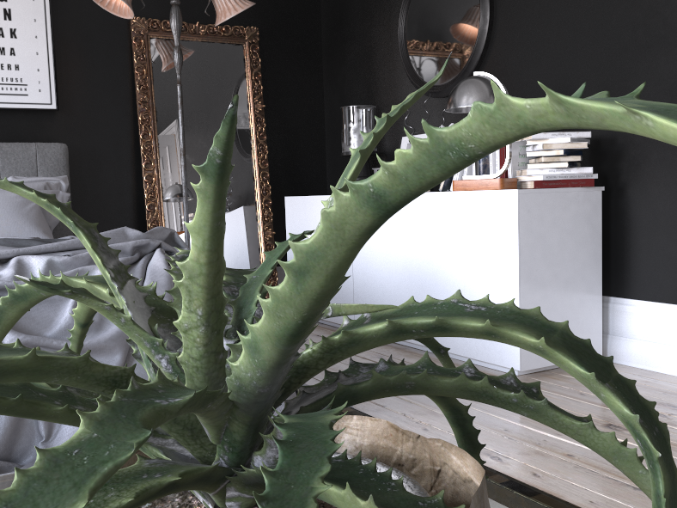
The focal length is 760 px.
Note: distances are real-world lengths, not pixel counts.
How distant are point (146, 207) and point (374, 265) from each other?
1834mm

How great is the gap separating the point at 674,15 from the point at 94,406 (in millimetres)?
3702

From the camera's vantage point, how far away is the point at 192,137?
5610 mm

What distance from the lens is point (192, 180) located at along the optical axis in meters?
5.60

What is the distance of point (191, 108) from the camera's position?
5613mm

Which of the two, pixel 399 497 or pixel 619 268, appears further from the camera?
pixel 619 268

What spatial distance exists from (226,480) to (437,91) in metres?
4.72

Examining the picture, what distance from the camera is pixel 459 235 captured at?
12.6 ft

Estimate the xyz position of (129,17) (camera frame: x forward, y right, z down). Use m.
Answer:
(4.82, -1.32, -1.49)

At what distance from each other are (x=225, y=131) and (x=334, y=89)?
5.98 meters

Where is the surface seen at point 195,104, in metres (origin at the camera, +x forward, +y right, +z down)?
(5.63, -1.06, -1.10)

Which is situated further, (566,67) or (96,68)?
(96,68)

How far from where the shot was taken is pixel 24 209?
449cm

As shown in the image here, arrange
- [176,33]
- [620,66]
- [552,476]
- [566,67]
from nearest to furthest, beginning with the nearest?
1. [552,476]
2. [620,66]
3. [566,67]
4. [176,33]

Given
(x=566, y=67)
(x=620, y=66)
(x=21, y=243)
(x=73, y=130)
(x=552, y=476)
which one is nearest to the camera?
(x=552, y=476)

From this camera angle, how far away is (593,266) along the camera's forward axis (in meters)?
3.74

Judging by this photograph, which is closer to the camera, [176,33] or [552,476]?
[552,476]

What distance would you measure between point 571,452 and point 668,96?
6.01 feet

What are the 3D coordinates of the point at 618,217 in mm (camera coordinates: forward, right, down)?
(3797, 1390, -179)

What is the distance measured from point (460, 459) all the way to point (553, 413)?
81mm

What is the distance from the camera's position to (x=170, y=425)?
0.32m

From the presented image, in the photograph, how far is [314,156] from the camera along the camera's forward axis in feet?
20.5

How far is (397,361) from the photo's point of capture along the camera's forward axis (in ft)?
13.2
